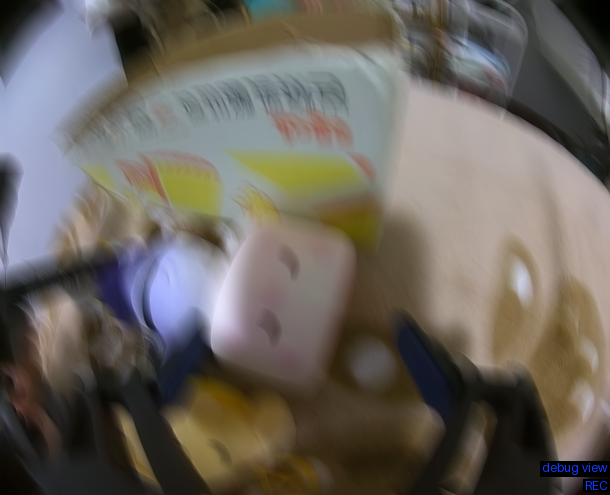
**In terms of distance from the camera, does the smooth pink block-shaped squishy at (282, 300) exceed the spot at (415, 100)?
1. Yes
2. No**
2. No

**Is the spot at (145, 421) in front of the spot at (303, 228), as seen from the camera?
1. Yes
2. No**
1. Yes

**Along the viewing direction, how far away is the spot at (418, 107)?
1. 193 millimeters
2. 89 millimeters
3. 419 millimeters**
1. 193 millimeters

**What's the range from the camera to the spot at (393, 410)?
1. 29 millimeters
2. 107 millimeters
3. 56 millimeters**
2. 107 millimeters

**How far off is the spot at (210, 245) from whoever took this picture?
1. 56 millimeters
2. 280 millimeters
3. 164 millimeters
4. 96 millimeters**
3. 164 millimeters

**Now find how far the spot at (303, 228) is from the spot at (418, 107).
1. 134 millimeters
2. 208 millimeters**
2. 208 millimeters

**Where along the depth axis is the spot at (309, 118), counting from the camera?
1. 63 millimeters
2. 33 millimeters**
1. 63 millimeters

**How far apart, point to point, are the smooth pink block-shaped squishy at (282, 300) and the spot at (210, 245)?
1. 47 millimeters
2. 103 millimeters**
2. 103 millimeters

